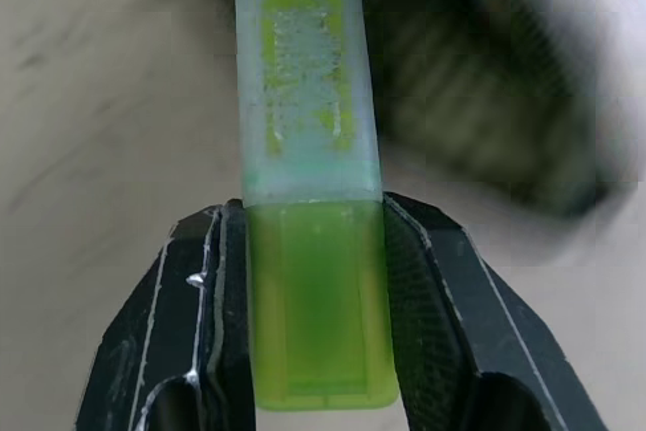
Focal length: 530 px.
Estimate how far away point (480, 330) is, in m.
0.060
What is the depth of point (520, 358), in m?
0.058
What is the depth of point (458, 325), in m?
0.061
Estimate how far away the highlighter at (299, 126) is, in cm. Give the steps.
Real span ≈ 2.4 cm
Edges: (241, 131), (376, 120)
Span in pixels = √((376 − 241)² + (131 − 120)²) = 135 px
Distance = focal length × real span / span in pixels = 530 × 2.4 / 135 = 9.4 cm
